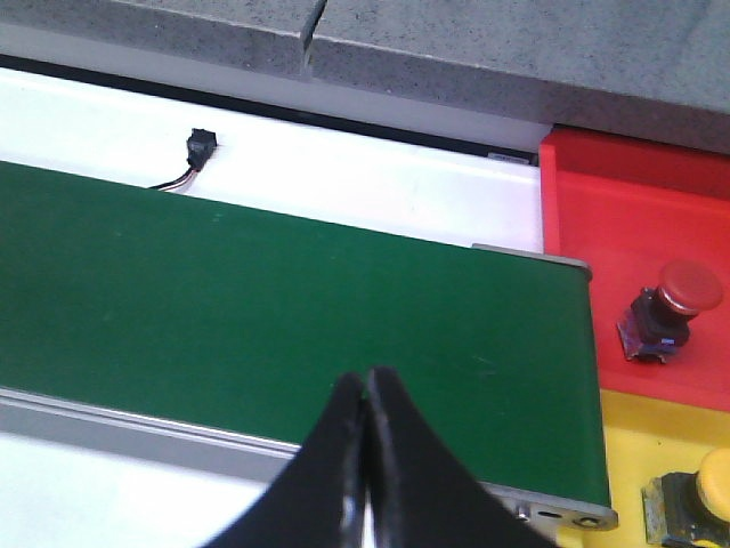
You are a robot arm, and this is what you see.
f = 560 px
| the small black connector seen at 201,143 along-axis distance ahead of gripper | 15.6 inches |
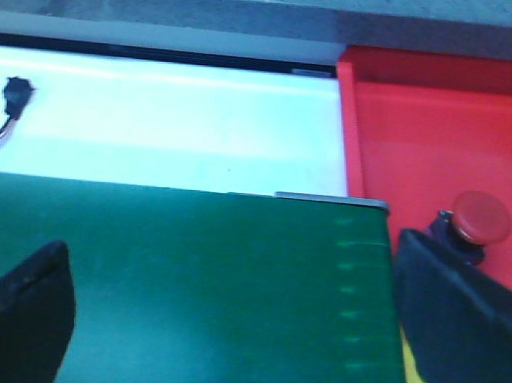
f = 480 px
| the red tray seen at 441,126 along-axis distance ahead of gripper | 13.2 inches |
